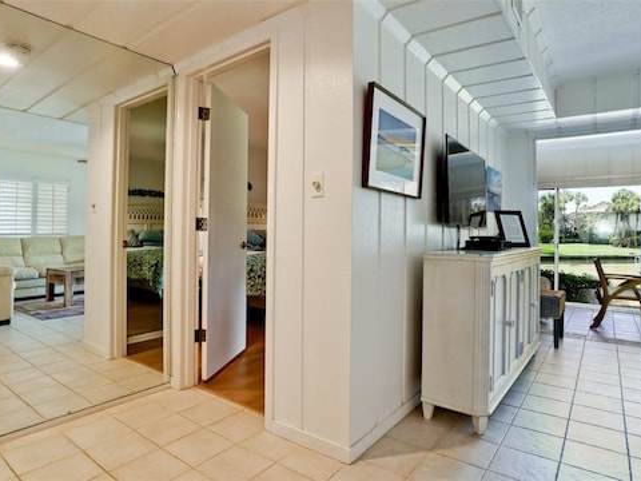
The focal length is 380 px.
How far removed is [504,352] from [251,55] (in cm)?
230

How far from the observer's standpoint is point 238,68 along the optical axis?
8.98 ft

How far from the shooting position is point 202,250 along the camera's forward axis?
2.69 metres

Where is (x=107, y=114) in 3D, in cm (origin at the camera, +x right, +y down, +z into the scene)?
(-174, -103, 319)

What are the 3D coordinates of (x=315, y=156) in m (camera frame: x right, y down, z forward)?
(-0.02, -0.41, 1.90)

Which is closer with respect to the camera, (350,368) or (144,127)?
(350,368)

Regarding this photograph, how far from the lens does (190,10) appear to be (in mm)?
2035

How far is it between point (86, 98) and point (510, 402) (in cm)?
393

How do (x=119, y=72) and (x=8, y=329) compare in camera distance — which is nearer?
(x=119, y=72)

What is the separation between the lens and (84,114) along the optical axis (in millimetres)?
3433

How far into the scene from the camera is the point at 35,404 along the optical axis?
234 cm

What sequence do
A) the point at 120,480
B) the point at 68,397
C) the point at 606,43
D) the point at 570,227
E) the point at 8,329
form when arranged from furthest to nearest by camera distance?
the point at 570,227, the point at 8,329, the point at 606,43, the point at 68,397, the point at 120,480

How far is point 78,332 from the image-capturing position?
3963 mm

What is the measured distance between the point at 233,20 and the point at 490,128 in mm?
2864

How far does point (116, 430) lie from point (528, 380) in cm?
268

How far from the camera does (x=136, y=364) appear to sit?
3.08 m

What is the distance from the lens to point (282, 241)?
6.64 feet

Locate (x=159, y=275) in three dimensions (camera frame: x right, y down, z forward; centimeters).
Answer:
(-182, 40, 441)

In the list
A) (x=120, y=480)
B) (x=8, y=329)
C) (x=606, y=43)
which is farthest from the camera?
(x=8, y=329)

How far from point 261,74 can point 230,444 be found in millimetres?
2536

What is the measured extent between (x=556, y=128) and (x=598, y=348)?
7.96ft

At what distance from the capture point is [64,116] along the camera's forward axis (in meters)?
3.68

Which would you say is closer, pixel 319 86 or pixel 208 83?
pixel 319 86
